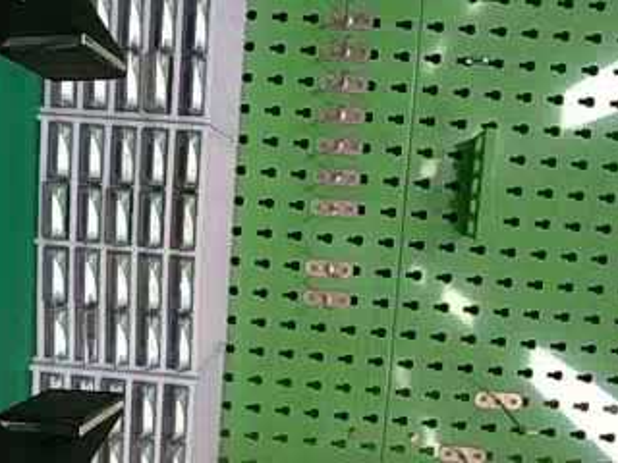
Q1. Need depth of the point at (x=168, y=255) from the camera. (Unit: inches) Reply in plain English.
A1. Seen from the camera, the point at (x=168, y=255) lies at a depth of 21 inches.

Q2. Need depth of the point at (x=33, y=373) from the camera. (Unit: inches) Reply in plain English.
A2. Seen from the camera, the point at (x=33, y=373) lies at a depth of 22 inches.

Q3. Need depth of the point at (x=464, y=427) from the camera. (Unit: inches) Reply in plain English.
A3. Seen from the camera, the point at (x=464, y=427) lies at a depth of 27 inches.

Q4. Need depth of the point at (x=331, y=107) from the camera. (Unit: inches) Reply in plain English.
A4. Seen from the camera, the point at (x=331, y=107) lies at a depth of 26 inches.

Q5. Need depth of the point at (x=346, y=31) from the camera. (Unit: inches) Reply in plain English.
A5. Seen from the camera, the point at (x=346, y=31) lies at a depth of 26 inches.

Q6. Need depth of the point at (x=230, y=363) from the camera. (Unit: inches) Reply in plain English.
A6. Seen from the camera, the point at (x=230, y=363) lies at a depth of 28 inches.

